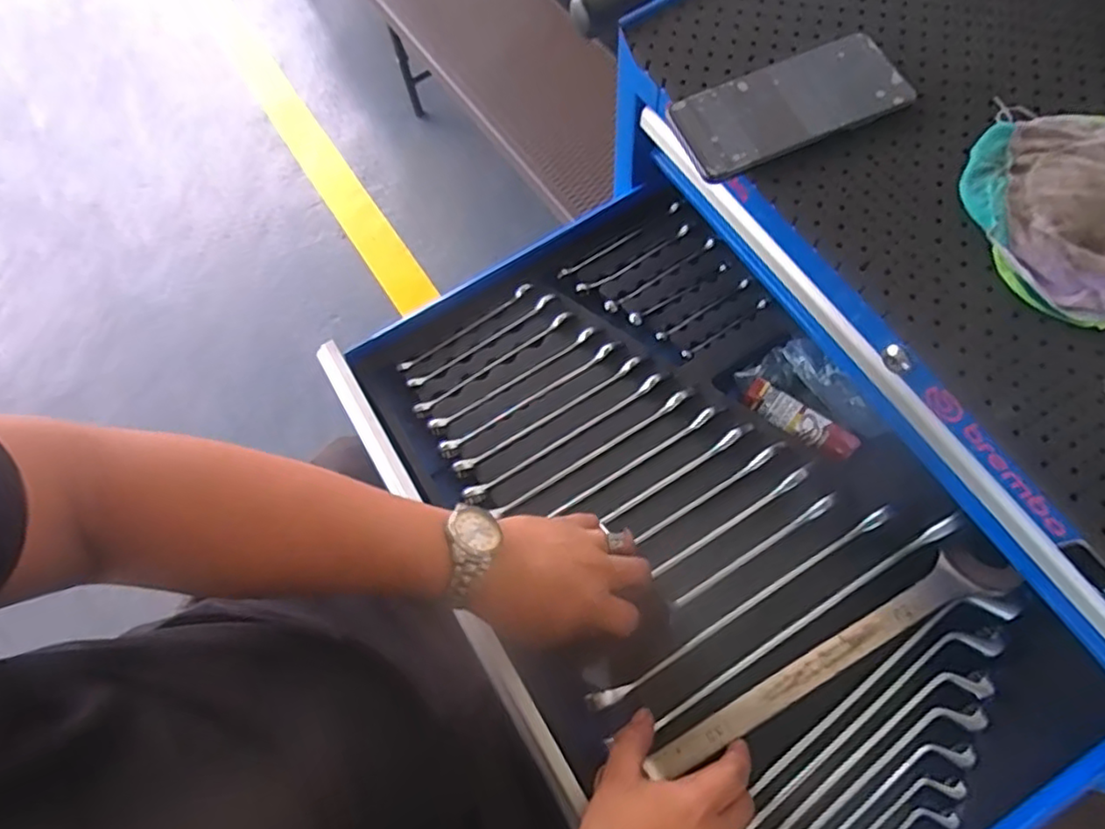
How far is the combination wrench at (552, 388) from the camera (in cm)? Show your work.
Edge pixels: (455, 473), (638, 357)
Real size parallel to the image plane ≈ 19.5 cm
Size in pixels = √((638 − 455)² + (473 − 357)²) = 217 px
Focal length ≈ 630 px
Depth = focal length × real size ÷ size in pixels = 630 × 19.5 ÷ 217 = 56.6 cm
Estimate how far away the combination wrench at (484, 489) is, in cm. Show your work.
Edge pixels: (462, 492), (661, 374)
Real size parallel to the image plane ≈ 20.4 cm
Size in pixels = √((661 − 462)² + (492 − 374)²) = 231 px
Depth = focal length × real size ÷ size in pixels = 630 × 20.4 ÷ 231 = 55.6 cm
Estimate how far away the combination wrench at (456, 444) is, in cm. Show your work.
Edge pixels: (442, 453), (615, 348)
Real size parallel to the image plane ≈ 18.4 cm
Size in pixels = √((615 − 442)² + (453 − 348)²) = 202 px
Depth = focal length × real size ÷ size in pixels = 630 × 18.4 ÷ 202 = 57.4 cm
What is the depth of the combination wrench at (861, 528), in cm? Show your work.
Edge pixels: (593, 704), (891, 514)
Real size parallel to the image plane ≈ 27.0 cm
Size in pixels = √((891 − 593)² + (704 − 514)²) = 353 px
Depth = focal length × real size ÷ size in pixels = 630 × 27.0 ÷ 353 = 48.2 cm
